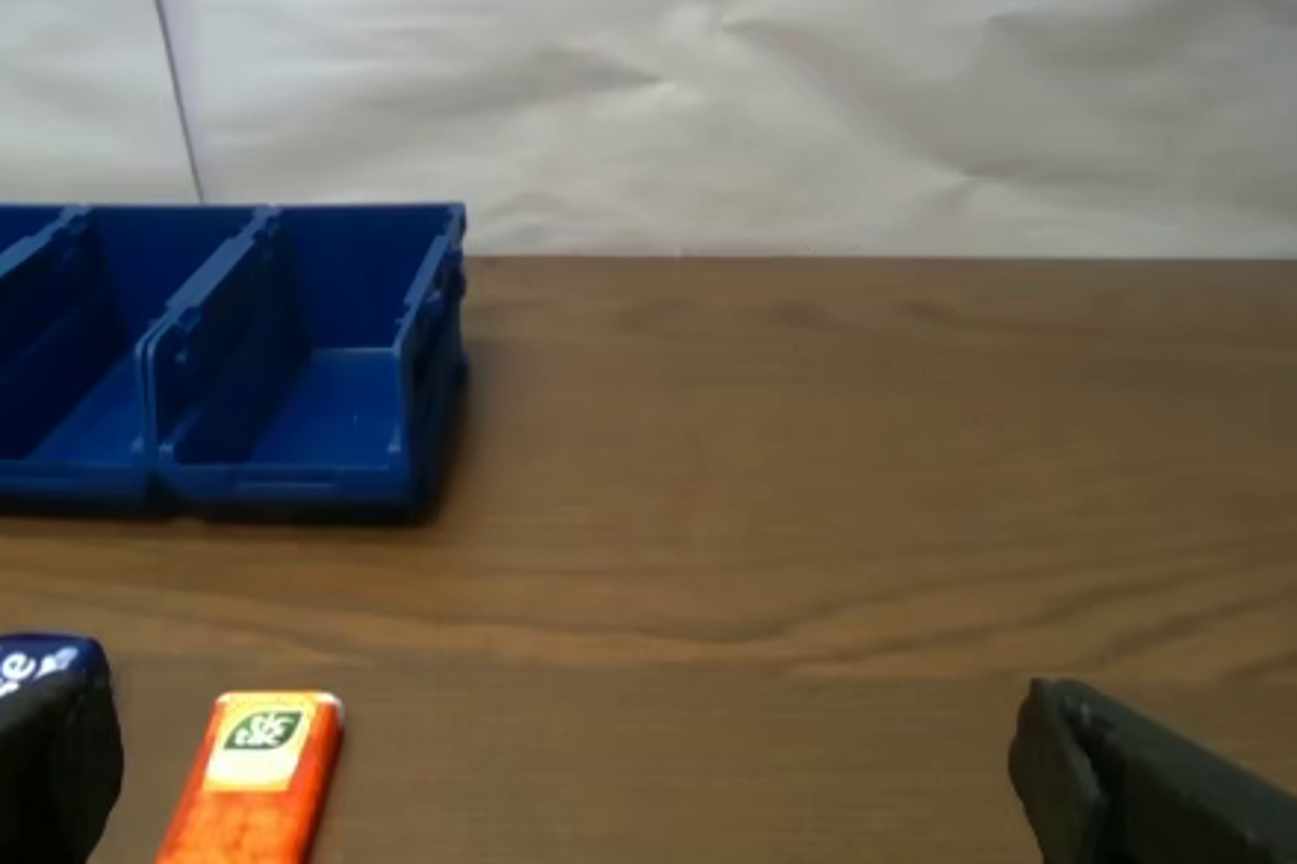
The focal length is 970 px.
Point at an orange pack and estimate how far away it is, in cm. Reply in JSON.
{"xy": [252, 791], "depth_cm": 26.5}
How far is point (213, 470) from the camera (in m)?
0.366
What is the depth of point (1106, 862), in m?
0.086
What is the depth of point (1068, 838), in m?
0.091
